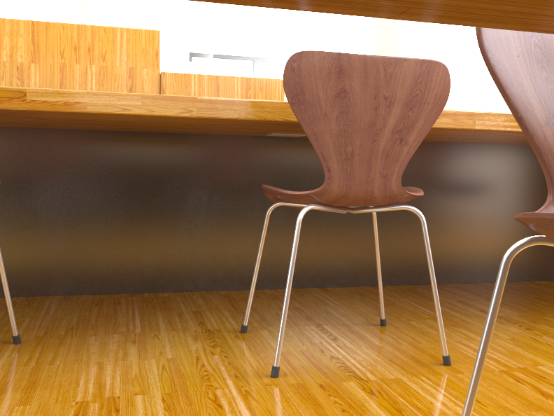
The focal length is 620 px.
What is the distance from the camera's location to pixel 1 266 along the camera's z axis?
150 cm

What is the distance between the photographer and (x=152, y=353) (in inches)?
58.2

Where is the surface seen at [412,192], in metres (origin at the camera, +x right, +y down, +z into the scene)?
(0.34, -0.04, 1.53)

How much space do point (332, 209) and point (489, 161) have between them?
127 cm

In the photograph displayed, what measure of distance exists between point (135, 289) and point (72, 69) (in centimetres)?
84

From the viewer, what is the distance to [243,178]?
7.30ft

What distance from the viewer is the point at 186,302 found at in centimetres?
204

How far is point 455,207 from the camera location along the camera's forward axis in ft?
7.99

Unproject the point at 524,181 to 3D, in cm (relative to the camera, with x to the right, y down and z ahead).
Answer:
(101, -11, 250)

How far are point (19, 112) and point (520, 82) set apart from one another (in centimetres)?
109

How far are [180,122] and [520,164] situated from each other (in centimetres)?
152

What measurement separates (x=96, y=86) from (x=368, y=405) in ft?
5.37

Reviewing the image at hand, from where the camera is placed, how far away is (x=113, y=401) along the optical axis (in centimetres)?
118

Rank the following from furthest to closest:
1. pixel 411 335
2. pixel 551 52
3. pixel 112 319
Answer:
pixel 112 319
pixel 411 335
pixel 551 52

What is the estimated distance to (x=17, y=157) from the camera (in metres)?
2.04

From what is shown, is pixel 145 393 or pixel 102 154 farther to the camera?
pixel 102 154

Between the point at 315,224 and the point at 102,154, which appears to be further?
the point at 315,224

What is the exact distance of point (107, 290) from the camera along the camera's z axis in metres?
2.14

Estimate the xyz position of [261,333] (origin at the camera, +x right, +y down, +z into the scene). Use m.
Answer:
(-0.04, 0.34, 1.68)

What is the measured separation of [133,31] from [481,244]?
1.58 meters

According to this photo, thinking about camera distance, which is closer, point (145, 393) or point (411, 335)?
point (145, 393)

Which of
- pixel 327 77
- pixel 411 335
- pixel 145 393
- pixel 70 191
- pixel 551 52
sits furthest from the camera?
pixel 70 191

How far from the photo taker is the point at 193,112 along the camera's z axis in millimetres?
1449
